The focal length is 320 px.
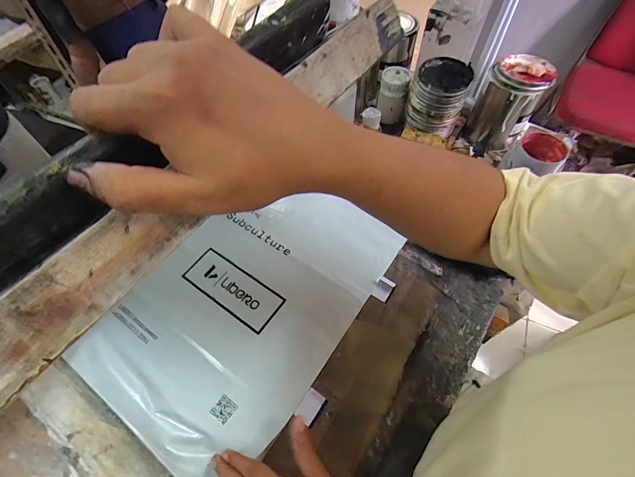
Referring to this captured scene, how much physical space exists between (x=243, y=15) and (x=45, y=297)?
153.1 centimetres

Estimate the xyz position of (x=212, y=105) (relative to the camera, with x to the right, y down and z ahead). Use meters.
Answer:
(-0.054, -0.068, 0.166)

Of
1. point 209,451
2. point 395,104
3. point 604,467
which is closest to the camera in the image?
point 604,467

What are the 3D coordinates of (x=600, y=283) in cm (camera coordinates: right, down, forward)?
(21.5, 3.4, 24.5)

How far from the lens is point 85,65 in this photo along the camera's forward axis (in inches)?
67.63

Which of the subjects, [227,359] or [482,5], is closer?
[227,359]

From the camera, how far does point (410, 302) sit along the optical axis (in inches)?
20.89

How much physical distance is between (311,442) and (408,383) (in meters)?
0.167

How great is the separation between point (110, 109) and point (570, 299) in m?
0.366

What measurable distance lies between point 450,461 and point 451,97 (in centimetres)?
57.0

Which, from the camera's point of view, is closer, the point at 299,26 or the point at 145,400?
the point at 299,26

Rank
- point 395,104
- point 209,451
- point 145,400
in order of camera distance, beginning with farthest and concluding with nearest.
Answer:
1. point 395,104
2. point 145,400
3. point 209,451

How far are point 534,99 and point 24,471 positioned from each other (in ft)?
3.258

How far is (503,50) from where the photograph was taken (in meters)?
1.913

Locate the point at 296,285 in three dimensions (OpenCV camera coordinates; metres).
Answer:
(-0.036, 0.080, 0.551)

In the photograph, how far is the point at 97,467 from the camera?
0.420 metres

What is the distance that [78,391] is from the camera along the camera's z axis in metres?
0.469

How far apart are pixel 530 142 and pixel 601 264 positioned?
1.486 feet

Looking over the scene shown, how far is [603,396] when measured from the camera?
0.705 ft

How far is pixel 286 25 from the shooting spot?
235 mm

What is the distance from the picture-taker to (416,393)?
458mm

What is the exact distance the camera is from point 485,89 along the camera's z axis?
2.108ft

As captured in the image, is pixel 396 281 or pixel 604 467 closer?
pixel 604 467
